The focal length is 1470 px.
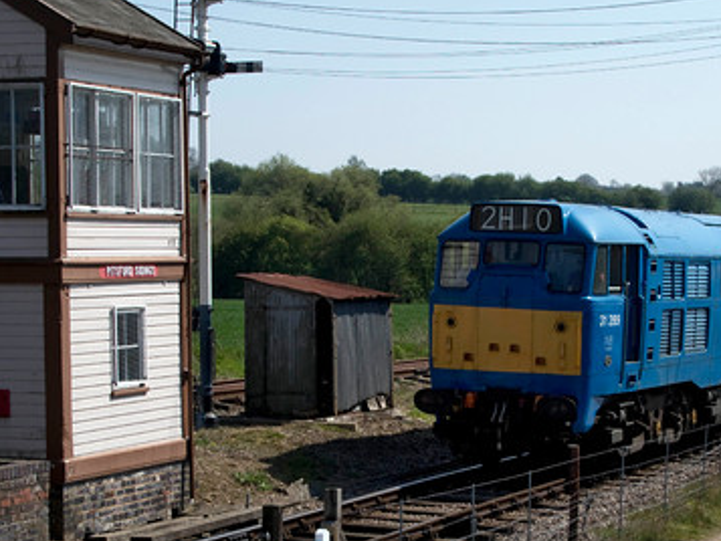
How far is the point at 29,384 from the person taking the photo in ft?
54.7

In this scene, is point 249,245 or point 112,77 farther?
point 249,245

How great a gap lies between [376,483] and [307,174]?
2064 inches

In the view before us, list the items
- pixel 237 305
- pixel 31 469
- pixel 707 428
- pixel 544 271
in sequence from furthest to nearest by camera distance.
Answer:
pixel 237 305 → pixel 707 428 → pixel 544 271 → pixel 31 469

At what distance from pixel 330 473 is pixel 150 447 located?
354cm

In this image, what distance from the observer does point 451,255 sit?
19.7m

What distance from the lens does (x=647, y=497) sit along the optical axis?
703 inches

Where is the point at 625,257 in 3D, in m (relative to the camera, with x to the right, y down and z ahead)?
(3.49, -0.17, 19.22)

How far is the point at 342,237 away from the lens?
5851cm

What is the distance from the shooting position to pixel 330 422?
2438cm

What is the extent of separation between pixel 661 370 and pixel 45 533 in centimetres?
873

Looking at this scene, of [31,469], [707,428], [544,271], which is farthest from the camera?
[707,428]

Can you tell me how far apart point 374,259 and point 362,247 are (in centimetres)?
75

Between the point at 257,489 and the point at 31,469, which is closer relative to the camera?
the point at 31,469

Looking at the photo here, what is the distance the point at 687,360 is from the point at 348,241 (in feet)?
125

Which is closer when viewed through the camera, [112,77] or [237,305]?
[112,77]

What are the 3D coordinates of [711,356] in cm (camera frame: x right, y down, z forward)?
(523, 128, 2161)

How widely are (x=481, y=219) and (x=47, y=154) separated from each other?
5822 mm

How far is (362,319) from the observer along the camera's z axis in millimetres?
25461

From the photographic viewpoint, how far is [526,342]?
1873 centimetres

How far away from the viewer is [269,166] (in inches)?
3070

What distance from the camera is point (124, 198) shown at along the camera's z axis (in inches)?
703

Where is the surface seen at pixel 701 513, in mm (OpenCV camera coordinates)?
(4053, 2890, 17171)
